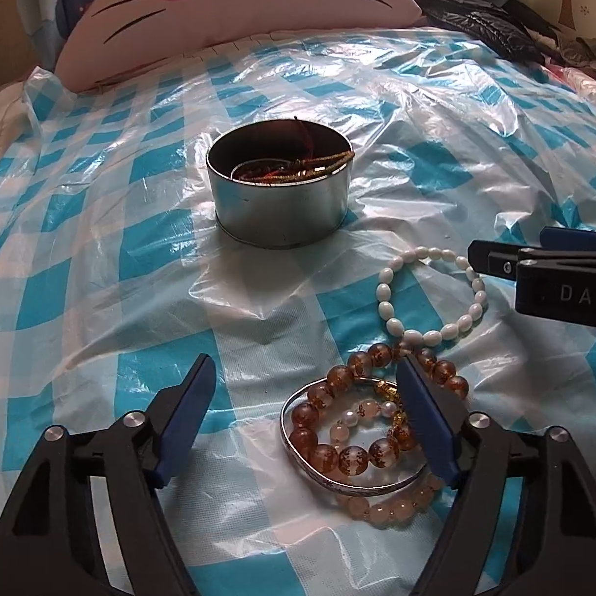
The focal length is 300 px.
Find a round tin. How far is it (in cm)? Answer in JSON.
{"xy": [291, 214], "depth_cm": 17.5}
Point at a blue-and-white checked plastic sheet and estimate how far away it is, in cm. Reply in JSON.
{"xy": [83, 283], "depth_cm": 17.3}
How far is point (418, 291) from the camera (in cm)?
15.7
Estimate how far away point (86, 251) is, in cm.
18.9
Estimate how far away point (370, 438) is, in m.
0.110
